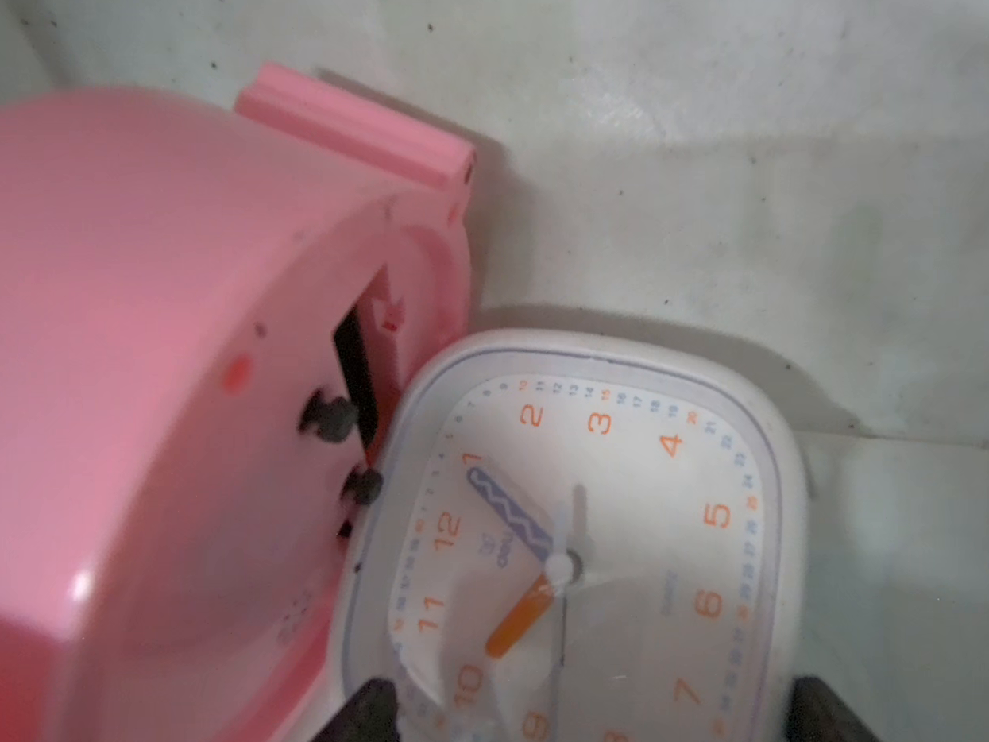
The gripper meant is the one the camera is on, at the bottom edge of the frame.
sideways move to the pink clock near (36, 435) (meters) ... left 0.057
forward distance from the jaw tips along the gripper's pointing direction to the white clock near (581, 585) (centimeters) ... 1.9
